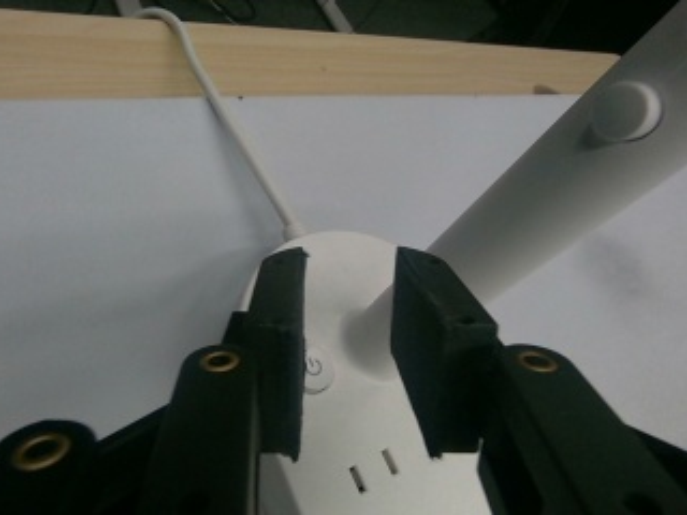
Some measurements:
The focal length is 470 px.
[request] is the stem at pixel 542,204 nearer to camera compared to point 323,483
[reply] Yes
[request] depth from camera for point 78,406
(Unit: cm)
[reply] 14.6 cm
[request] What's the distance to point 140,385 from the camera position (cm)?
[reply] 15.7 cm
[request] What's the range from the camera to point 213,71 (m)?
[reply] 0.289 m
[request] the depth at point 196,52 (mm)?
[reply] 291 mm
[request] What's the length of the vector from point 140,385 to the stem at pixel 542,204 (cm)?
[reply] 13.7 cm
